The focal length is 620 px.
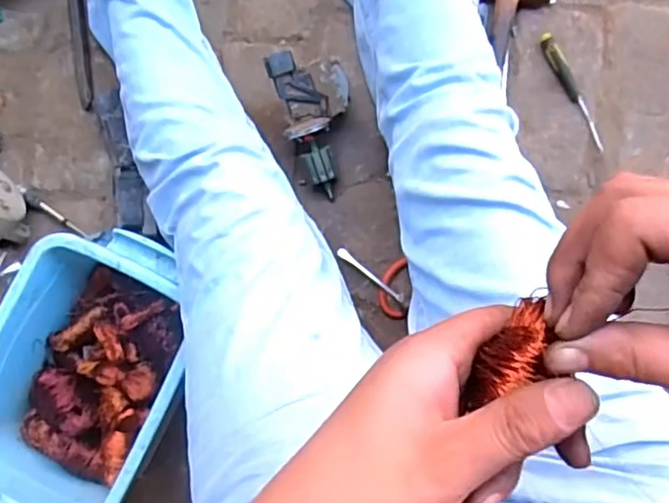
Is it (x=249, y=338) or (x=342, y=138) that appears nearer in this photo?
(x=249, y=338)

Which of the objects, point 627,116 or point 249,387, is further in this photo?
point 627,116

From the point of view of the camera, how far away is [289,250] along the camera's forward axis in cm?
54.3

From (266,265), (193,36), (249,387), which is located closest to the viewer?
(249,387)

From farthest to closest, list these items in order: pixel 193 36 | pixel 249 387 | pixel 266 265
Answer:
pixel 193 36 → pixel 266 265 → pixel 249 387

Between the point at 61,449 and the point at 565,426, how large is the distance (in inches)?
24.10

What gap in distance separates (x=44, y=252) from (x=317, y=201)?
309 millimetres

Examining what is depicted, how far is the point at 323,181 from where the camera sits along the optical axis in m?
0.73

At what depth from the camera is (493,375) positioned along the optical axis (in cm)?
23.6

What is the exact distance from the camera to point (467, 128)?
0.53 metres

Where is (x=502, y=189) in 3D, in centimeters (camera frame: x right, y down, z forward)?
(13.8, -5.1, 51.3)

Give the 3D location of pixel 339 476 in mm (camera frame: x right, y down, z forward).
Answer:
(2, 81, 226)

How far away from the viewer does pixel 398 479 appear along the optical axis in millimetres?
218

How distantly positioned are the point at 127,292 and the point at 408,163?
36.9cm

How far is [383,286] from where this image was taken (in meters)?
0.74

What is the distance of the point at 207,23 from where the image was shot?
2.548 feet

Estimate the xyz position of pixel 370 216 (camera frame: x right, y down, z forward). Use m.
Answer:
(0.044, -0.043, 0.761)

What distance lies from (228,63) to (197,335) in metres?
0.39

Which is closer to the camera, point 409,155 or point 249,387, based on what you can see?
point 249,387

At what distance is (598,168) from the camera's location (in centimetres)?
74.5

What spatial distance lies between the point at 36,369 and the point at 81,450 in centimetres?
10.6

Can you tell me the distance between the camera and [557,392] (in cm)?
21.2

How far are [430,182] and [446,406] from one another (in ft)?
1.06
